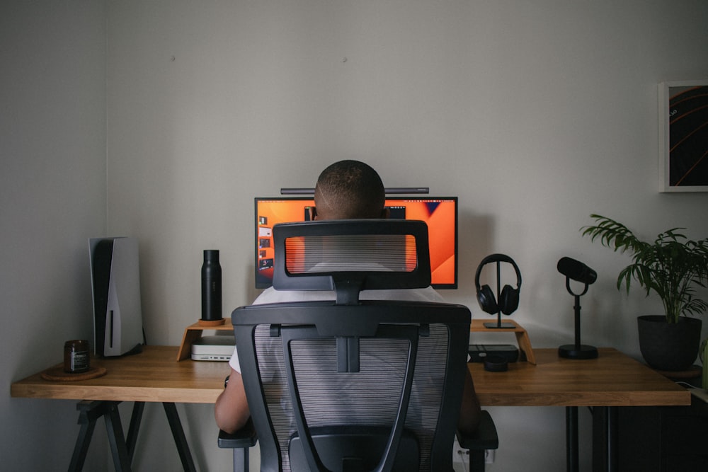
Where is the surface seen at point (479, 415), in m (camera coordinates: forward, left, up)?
(1.17, -0.31, -0.44)

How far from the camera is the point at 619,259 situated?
2115 millimetres

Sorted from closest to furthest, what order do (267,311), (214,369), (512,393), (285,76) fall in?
(267,311), (512,393), (214,369), (285,76)

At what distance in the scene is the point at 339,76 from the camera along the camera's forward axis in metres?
2.18

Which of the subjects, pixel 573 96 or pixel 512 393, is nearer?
pixel 512 393

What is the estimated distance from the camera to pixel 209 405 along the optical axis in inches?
87.6

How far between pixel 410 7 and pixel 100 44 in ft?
4.66

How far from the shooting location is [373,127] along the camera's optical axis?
2168 mm

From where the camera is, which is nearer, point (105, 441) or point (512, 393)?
point (512, 393)

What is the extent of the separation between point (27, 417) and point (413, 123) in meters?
1.90

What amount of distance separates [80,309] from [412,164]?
1.56 m

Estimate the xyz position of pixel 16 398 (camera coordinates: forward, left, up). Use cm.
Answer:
(167, 118, -57)

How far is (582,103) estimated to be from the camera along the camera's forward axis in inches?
83.4

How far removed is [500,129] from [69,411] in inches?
85.2

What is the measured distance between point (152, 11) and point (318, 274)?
1.96m

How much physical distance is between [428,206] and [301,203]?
514 millimetres

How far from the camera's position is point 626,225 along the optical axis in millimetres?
2113

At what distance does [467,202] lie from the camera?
2.15 m

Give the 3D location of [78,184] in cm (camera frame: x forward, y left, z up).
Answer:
(204, 117, 22)

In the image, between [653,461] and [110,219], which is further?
[110,219]

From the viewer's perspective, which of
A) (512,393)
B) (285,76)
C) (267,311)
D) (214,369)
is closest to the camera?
(267,311)

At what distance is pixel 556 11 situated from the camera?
2115 mm

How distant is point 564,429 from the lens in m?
2.12
